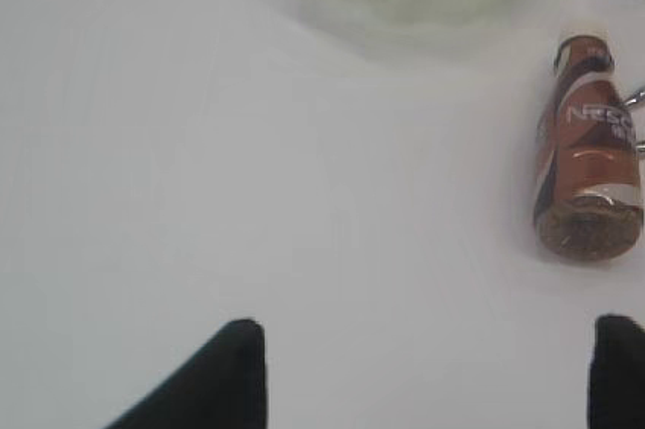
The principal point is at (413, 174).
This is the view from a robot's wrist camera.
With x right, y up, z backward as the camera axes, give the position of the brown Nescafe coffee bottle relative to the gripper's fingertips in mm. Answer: 85, 27, -258
